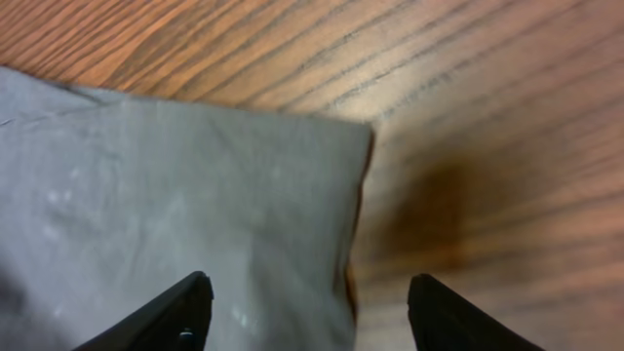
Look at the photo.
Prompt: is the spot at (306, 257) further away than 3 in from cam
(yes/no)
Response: Yes

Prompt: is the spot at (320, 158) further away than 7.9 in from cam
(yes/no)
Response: No

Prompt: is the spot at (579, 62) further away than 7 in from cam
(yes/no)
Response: No

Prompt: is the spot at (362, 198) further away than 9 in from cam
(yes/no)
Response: No

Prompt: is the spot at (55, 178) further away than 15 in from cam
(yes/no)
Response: No

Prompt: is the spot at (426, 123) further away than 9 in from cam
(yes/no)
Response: No

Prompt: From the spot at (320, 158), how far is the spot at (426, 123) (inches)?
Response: 1.6 in

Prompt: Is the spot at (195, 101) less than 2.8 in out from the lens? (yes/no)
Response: No

